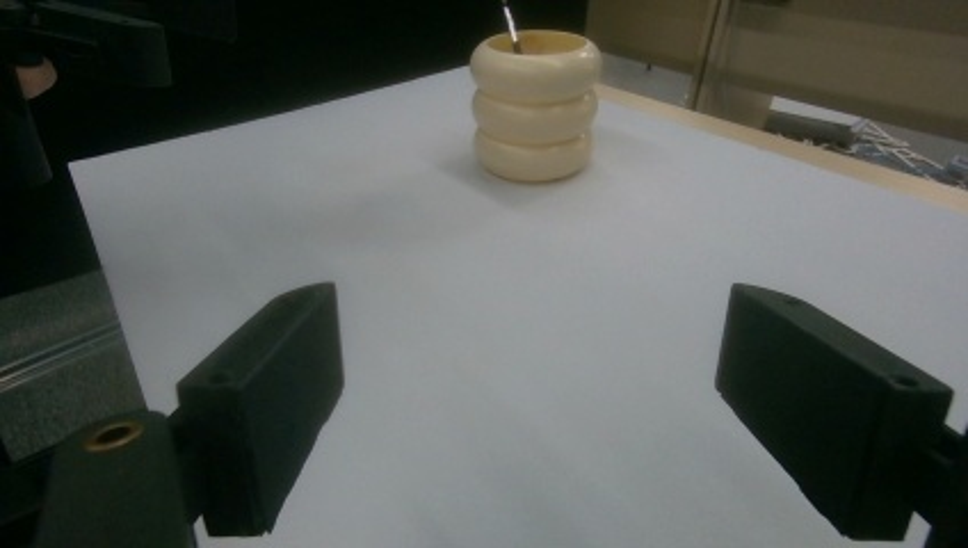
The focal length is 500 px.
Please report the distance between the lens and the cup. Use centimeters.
36.4 centimetres
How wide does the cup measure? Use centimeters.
9.6 centimetres
